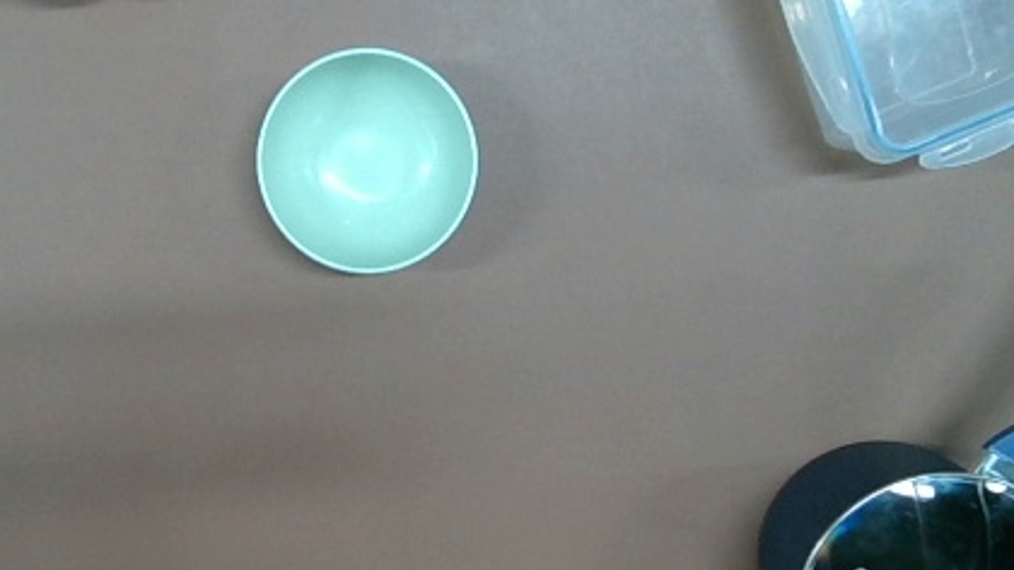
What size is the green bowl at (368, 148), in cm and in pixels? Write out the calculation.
True size ≈ 13.9 cm
Edges: (366, 49), (366, 271)
Size in pixels = 271 - 49 = 222 px
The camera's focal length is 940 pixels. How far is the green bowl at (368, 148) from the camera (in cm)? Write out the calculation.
Depth = focal length * true size / size in pixels = 940 * 13.9 / 222 = 58.9 cm
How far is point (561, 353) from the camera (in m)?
0.646
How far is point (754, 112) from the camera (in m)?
0.600
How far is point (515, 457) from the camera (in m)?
0.665
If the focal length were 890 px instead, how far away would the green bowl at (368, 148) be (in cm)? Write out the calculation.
Depth = focal length * true size / size in pixels = 890 * 13.9 / 222 = 55.7 cm
